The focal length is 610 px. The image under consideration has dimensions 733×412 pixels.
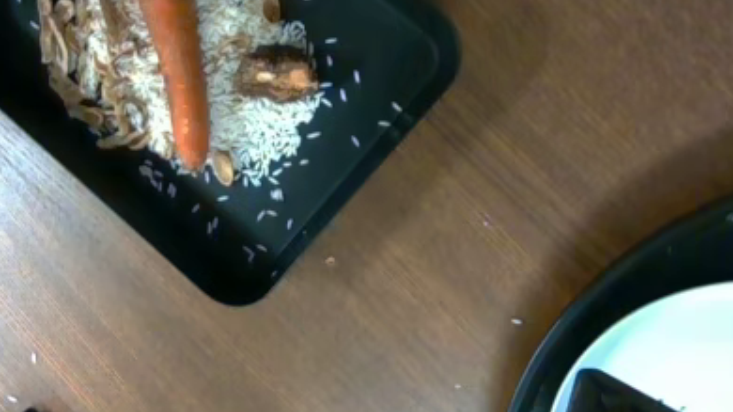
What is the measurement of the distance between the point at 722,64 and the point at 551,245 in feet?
0.384

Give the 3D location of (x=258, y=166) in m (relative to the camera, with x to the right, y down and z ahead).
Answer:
(-0.063, -0.023, 0.347)

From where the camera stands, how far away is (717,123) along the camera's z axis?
0.322m

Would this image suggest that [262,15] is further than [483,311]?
No

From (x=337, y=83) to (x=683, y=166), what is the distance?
0.179 m

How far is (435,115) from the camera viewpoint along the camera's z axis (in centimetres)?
33.4

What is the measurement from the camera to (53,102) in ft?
1.141

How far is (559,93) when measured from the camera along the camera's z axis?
1.071 feet

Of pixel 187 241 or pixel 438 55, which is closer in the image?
pixel 438 55

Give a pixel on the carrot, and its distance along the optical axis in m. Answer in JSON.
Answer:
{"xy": [173, 47], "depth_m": 0.312}

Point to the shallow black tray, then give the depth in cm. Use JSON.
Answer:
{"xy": [388, 19], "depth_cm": 32.5}

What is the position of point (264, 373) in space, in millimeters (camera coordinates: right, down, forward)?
(-64, 103, 375)

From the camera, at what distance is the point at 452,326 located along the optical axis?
356 mm

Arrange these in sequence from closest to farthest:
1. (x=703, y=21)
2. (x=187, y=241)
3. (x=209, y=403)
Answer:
(x=703, y=21) → (x=187, y=241) → (x=209, y=403)

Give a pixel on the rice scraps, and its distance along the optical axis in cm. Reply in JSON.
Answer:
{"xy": [235, 132], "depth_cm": 33.9}

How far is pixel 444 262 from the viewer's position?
1.147ft

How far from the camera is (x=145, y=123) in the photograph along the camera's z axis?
340 mm

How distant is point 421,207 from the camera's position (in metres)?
0.345

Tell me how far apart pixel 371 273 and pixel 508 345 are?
0.277ft

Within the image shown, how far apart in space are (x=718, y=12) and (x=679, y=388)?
189 mm
